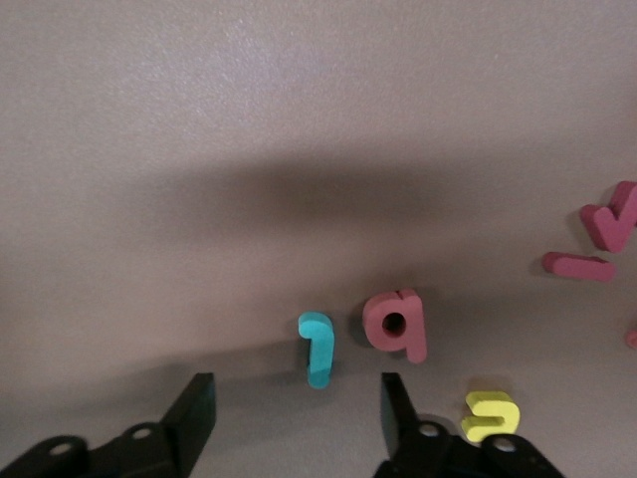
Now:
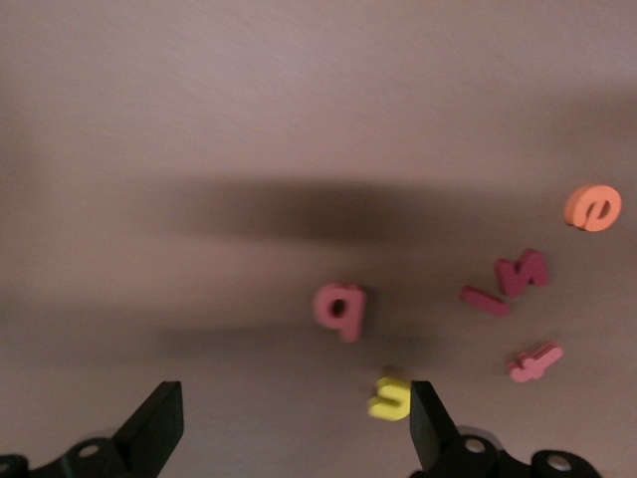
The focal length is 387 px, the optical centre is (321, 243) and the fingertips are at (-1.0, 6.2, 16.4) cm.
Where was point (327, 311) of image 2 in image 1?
[383, 331]
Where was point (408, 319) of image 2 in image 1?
[485, 312]
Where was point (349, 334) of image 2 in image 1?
[417, 351]
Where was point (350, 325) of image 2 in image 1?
[415, 340]
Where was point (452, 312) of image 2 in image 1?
[540, 290]
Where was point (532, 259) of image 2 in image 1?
[633, 195]
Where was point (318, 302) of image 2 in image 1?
[370, 322]
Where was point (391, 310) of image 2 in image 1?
[461, 307]
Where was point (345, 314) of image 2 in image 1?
[405, 328]
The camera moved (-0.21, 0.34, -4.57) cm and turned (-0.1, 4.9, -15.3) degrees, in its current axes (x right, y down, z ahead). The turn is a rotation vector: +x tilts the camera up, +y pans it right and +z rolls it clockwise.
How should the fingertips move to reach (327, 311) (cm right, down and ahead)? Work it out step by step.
Same point in image 1: (383, 331)
Lens distortion: small
Without the rotation = (383, 331) rotated by (0.1, -4.9, 15.3) degrees = (325, 338)
Parallax in y = 338 − 311 = 27 px
Pixels from centre = 338 − 243 = 95 px
Depth = (focal length × move down − pixels from centre × move ahead) ÷ parallax = (387 × 0.34 − 95 × (-4.57)) ÷ 27 = (131.58 − (-434.15)) ÷ 27 = 565.73 ÷ 27 = 21.0 cm
Right of the camera = (x − centre x) × depth ÷ focal length = (327 − 321) × 21.0 ÷ 387 = 0.3 cm
Down from the camera = (y − centre y) × depth ÷ focal length = (311 − 243) × 21.0 ÷ 387 = 3.7 cm
From the fingertips = (right, down, depth) − fingertips = (0.3, 3.7, 21.0) − (-1.0, 6.2, 16.4) = (1.3, -2.5, 4.6) cm
If I closed now, would that point be between the fingertips? no
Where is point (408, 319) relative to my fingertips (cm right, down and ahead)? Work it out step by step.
Same point in image 1: (485, 312)
Lens distortion: small
Without the rotation = (485, 312) rotated by (0.1, -4.9, 15.3) degrees = (425, 345)
Parallax in y = 345 − 319 = 26 px
Pixels from centre = 345 − 243 = 102 px
Depth = (focal length × move down − pixels from centre × move ahead) ÷ parallax = (387 × 0.34 − 102 × (-4.57)) ÷ 26 = (131.58 − (-466.14)) ÷ 26 = 597.72 ÷ 26 = 23.0 cm
Right of the camera = (x − centre x) × depth ÷ focal length = (408 − 321) × 23.0 ÷ 387 = 5.2 cm
Down from the camera = (y − centre y) × depth ÷ focal length = (319 − 243) × 23.0 ÷ 387 = 4.5 cm
From the fingertips = (right, down, depth) − fingertips = (5.2, 4.5, 23.0) − (-1.0, 6.2, 16.4) = (6.2, -1.7, 6.6) cm
If I closed now, would that point be between the fingertips? no
